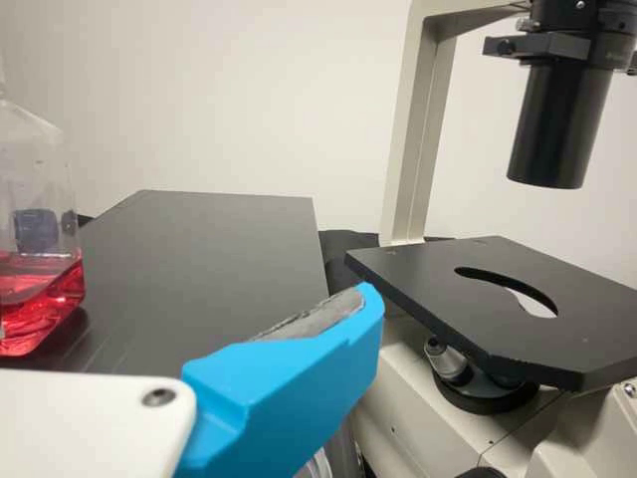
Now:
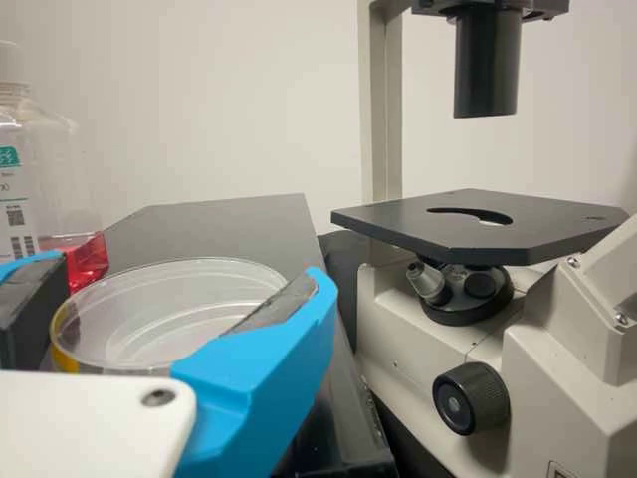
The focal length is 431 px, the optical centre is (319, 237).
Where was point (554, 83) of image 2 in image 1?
hidden
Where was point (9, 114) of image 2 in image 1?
out of view
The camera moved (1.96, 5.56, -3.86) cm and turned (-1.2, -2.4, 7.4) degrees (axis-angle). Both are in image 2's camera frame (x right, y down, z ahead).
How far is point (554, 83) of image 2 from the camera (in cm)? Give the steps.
Same point in image 1: hidden, so can't triangulate
Depth ≈ 84.6 cm
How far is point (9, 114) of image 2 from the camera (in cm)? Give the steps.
Same point in image 1: out of view, so can't triangulate
Depth ≈ 25.5 cm
